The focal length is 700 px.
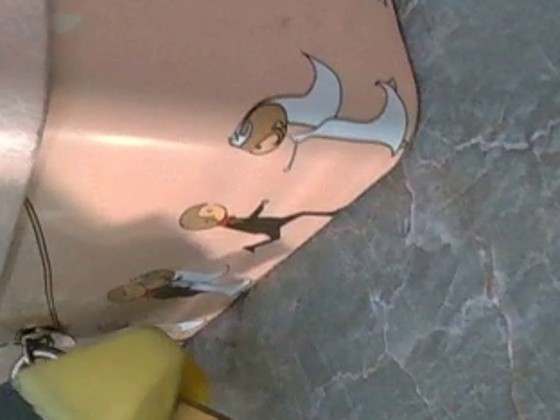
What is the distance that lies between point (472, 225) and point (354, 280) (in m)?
0.038

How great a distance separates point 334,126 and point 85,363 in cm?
9.0

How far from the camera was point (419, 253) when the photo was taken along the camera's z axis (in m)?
0.138

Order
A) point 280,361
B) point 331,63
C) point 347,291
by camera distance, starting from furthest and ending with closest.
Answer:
point 280,361 → point 347,291 → point 331,63

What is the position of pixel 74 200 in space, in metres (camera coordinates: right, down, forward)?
(-0.037, -0.002, 0.124)

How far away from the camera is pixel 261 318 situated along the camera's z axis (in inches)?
7.75

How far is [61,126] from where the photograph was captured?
10.6cm

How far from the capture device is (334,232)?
165mm

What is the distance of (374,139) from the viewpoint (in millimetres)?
131

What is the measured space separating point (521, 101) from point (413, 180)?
29 millimetres

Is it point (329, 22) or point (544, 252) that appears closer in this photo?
point (544, 252)

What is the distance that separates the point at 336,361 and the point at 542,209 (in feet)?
0.219

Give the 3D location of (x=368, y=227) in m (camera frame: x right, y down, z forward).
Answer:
(0.019, 0.004, 0.153)

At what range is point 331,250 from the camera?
0.166 meters

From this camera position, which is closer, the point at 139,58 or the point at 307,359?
the point at 139,58

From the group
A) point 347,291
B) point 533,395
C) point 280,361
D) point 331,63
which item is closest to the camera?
point 533,395

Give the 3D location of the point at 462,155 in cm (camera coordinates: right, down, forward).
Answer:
(3.3, -1.0, 12.9)

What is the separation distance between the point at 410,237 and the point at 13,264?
0.081 metres

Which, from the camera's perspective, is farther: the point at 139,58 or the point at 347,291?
the point at 347,291

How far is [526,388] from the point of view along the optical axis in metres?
0.111

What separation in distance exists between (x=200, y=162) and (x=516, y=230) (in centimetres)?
5.4

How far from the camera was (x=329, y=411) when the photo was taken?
0.162 meters

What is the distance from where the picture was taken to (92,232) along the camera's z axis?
137 millimetres
